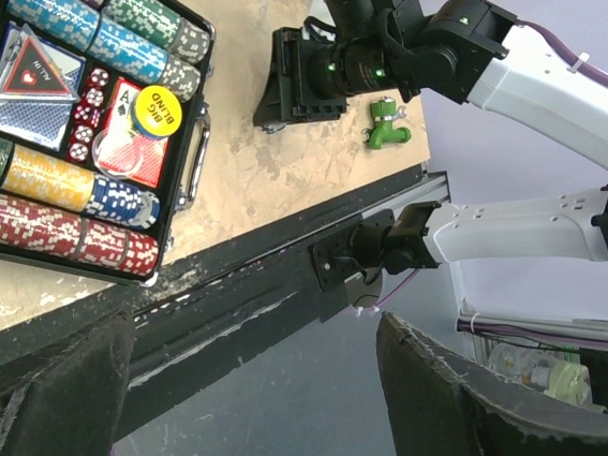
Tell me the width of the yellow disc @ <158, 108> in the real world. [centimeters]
4.9 cm.
